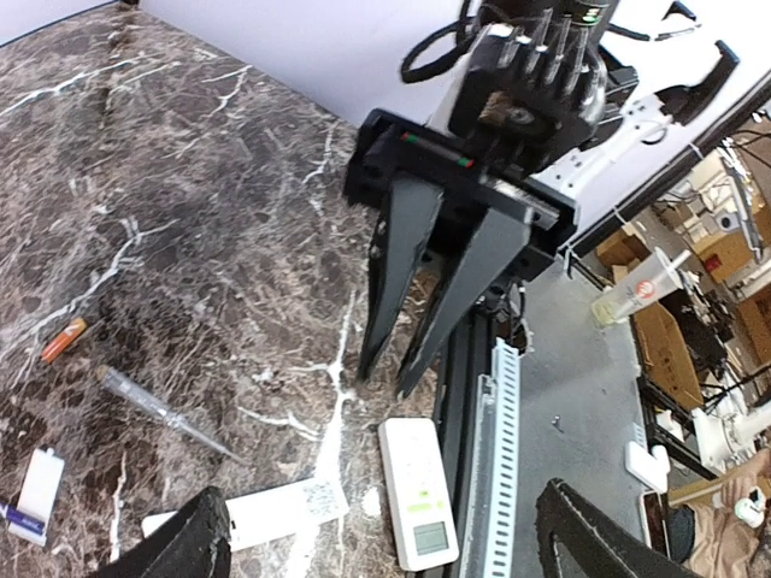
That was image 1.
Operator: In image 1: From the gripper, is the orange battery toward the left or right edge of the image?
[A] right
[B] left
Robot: [B]
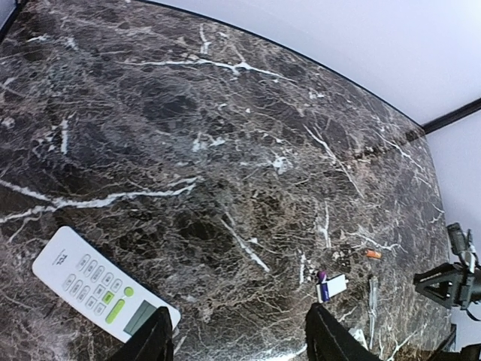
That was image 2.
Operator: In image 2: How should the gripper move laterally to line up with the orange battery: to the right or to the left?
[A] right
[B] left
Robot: [A]
